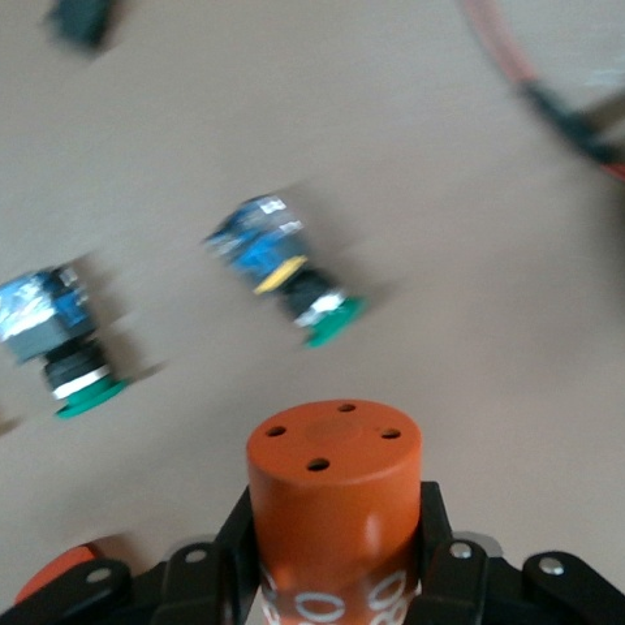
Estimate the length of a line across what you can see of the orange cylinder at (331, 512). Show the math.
Real size ≈ 4.1 cm
Edges: (253, 512), (418, 512)
Apparent size = 418 - 253 = 165 px
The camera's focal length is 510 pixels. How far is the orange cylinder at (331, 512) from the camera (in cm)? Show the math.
Depth = focal length × real size / apparent size = 510 × 4.1 / 165 = 12.7 cm
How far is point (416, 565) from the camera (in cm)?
12.9
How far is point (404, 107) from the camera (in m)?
0.253
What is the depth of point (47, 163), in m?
0.265
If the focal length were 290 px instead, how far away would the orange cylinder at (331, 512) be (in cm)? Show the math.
Depth = focal length × real size / apparent size = 290 × 4.1 / 165 = 7.2 cm
